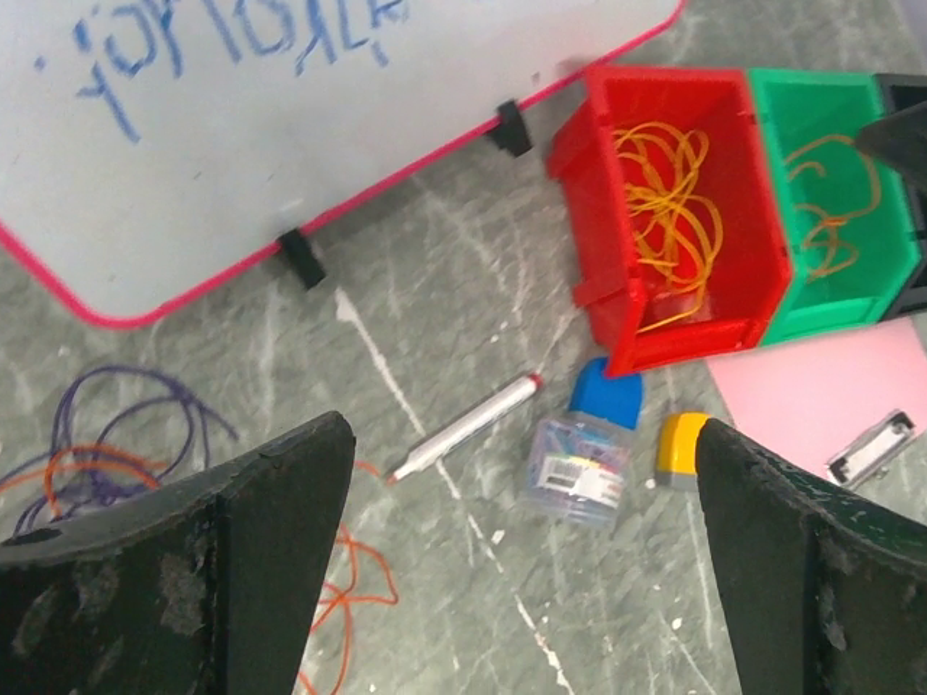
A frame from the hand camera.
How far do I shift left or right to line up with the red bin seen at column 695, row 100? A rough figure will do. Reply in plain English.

Roughly 10 centimetres right.

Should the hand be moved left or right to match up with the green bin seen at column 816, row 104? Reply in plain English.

Right, judging by the image.

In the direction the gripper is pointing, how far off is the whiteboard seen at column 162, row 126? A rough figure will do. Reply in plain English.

15 centimetres forward.

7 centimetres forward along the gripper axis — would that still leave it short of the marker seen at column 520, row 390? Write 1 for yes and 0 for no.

1

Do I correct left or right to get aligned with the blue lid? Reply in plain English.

Looks like right.

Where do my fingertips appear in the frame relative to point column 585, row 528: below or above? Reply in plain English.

In the frame, the fingertips are above point column 585, row 528.

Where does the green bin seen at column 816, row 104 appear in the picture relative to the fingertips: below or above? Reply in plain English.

The green bin seen at column 816, row 104 appears above the fingertips in the picture.

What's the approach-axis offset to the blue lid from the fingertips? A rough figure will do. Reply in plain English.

15 centimetres or so.

